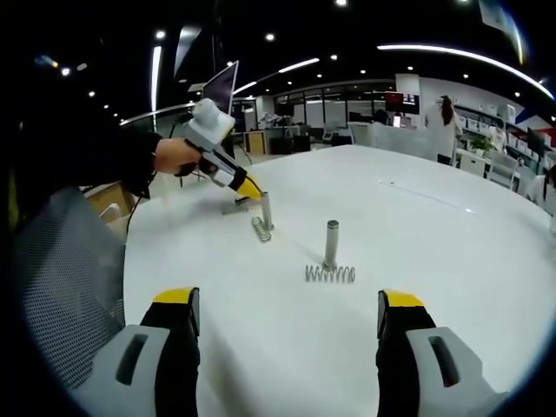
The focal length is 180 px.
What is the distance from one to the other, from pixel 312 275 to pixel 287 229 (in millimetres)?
99

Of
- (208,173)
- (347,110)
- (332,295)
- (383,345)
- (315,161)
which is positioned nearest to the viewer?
(383,345)

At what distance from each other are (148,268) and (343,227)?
0.993 feet

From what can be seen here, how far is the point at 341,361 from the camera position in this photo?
10.1 cm

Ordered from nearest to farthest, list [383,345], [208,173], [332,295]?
1. [383,345]
2. [332,295]
3. [208,173]

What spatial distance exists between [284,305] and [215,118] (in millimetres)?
273

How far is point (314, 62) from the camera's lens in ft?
12.118

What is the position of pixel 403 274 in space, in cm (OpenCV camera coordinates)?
(13.5, 7.1, 17.0)

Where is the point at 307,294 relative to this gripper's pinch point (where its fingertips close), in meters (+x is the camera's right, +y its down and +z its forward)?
(0.019, 0.020, 0.042)

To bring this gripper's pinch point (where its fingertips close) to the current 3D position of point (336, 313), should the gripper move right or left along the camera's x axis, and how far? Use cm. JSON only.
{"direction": "right", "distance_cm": 4.3}

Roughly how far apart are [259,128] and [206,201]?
5.619 metres

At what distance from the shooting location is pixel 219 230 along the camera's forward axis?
0.946 feet

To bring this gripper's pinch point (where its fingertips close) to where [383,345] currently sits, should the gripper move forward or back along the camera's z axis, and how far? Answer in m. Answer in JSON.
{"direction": "back", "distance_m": 0.041}

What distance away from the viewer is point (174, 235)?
28.2 cm

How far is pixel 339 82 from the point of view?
4537 millimetres

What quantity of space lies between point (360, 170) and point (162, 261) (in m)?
0.569

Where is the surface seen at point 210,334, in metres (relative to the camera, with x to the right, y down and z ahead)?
(-0.067, 0.110, 0.129)

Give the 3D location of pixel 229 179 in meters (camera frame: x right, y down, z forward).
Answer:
(-0.092, -0.055, 0.294)

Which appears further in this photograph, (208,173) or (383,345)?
(208,173)

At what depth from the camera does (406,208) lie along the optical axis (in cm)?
30.0

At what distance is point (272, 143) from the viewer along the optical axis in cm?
477.4

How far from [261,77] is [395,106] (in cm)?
368.0

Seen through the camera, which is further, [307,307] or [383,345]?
[307,307]

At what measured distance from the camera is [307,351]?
0.114 m

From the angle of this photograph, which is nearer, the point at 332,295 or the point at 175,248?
the point at 332,295

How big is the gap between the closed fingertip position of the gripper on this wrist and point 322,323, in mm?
47

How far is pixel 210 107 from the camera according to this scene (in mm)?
230
